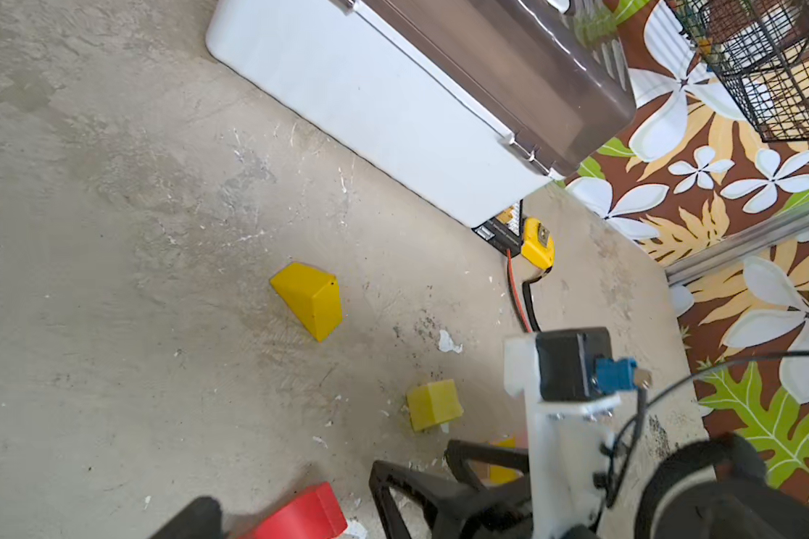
Query: After rotating the image 180 degrees, does the yellow cube at pixel column 435, row 406 appear to the left of the yellow block at pixel column 304, row 285?
Result: Yes.
Query: In the camera image, the yellow cube at pixel column 435, row 406 is present on which side of the yellow block at pixel column 304, row 285: left or right?
Result: Right.
